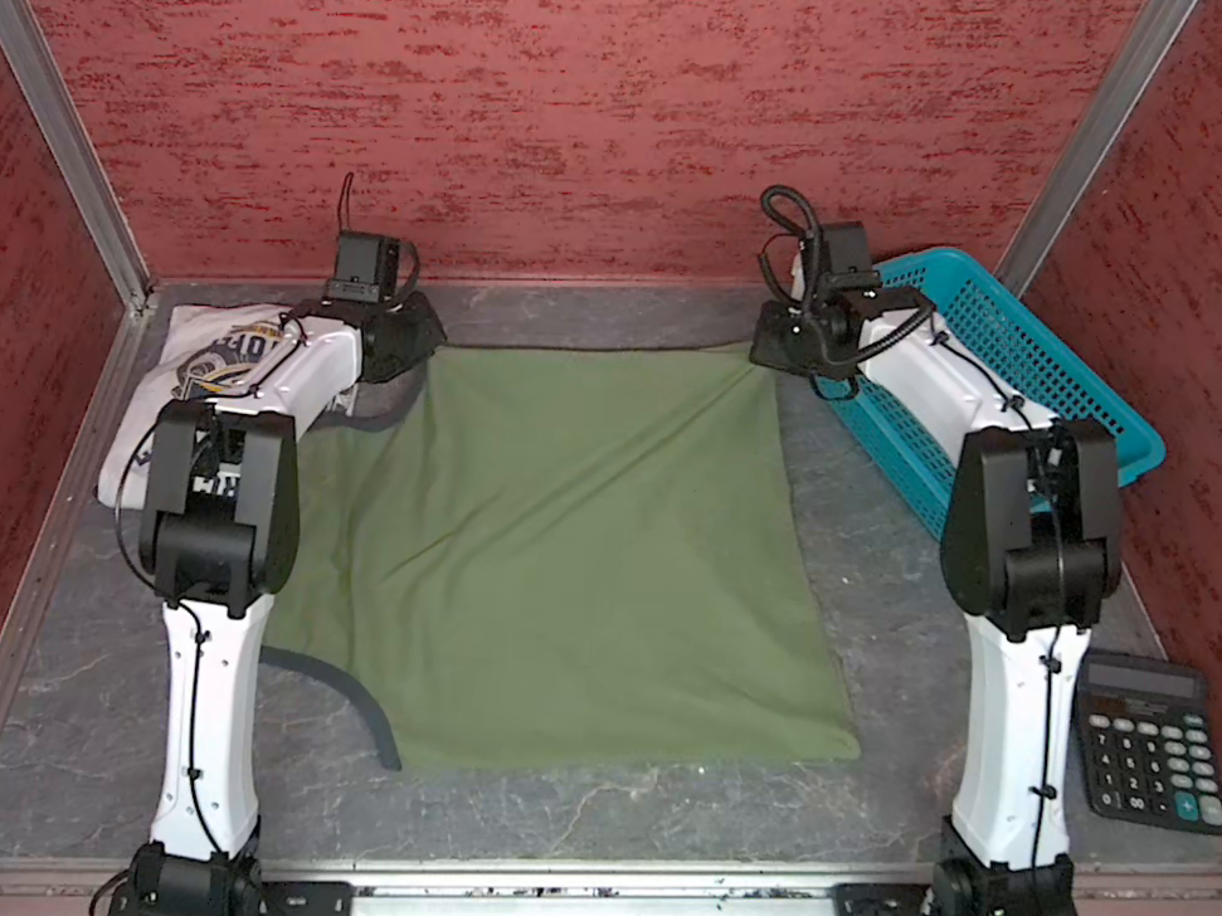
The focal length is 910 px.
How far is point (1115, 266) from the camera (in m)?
1.058
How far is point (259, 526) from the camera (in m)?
0.612
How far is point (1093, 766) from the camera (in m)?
0.836
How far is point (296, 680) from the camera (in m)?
0.890
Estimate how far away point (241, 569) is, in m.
0.611
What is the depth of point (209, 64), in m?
1.014
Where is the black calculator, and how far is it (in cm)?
(1145, 734), 85.0 cm
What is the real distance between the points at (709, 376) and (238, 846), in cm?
66.4
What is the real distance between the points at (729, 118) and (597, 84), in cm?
16.5
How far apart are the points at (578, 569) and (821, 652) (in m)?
0.257
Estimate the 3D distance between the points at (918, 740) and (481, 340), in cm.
66.7
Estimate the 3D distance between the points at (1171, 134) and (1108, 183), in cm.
10.5
